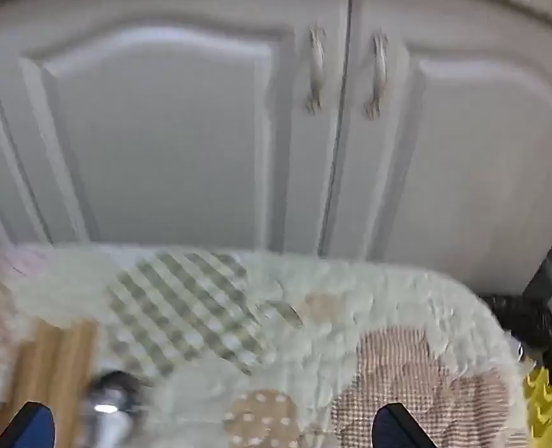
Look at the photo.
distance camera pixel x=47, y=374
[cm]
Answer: About 20.0 centimetres from the camera.
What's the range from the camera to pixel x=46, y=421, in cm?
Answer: Pixel x=46, y=421 sits about 8.6 centimetres away.
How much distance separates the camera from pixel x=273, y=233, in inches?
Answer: 23.4 inches.
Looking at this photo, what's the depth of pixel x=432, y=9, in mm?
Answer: I'd say 378 millimetres.
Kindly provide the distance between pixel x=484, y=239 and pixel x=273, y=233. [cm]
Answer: I'd say 35.8 centimetres.
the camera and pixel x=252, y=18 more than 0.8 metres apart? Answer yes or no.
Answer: No
